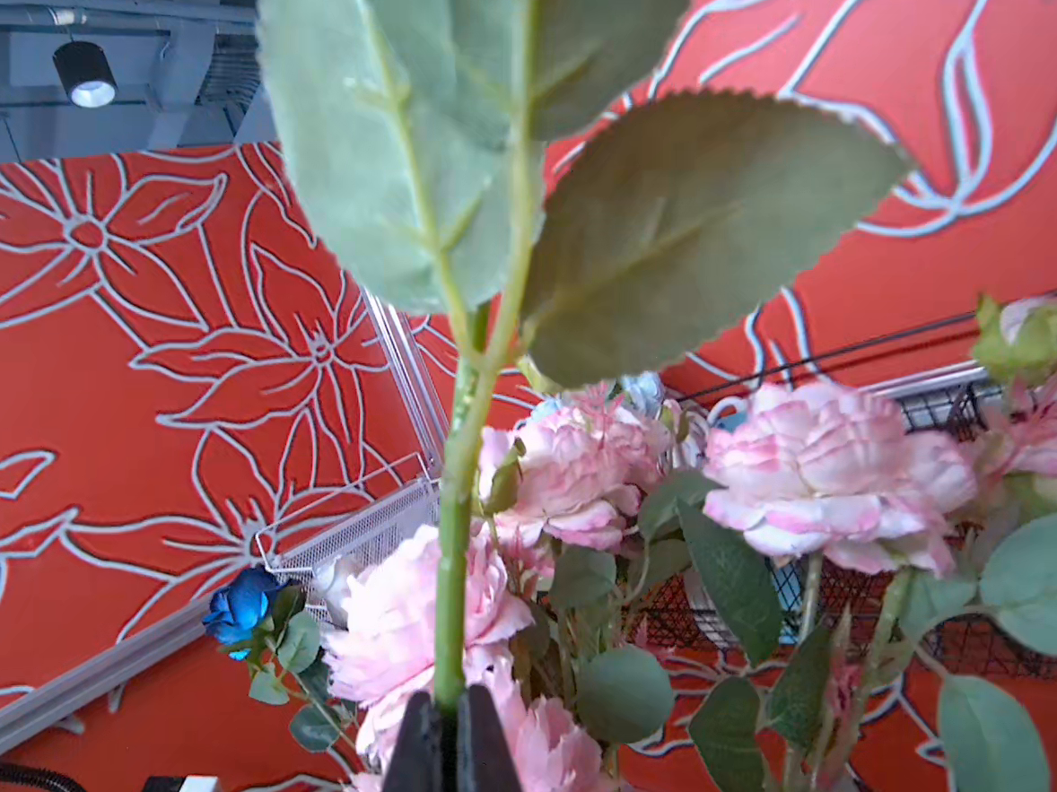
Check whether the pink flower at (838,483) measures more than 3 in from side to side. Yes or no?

No.

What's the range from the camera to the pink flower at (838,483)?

Close to 7.2 in.

